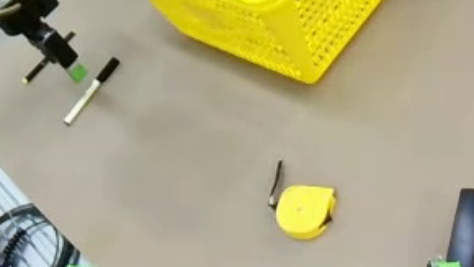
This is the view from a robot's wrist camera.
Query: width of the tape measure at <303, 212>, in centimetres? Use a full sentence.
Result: Measured across, the tape measure at <303, 212> comes to 6.1 centimetres.
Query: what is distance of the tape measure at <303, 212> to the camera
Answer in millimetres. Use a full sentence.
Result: Looking through the camera, the tape measure at <303, 212> is about 630 millimetres away.
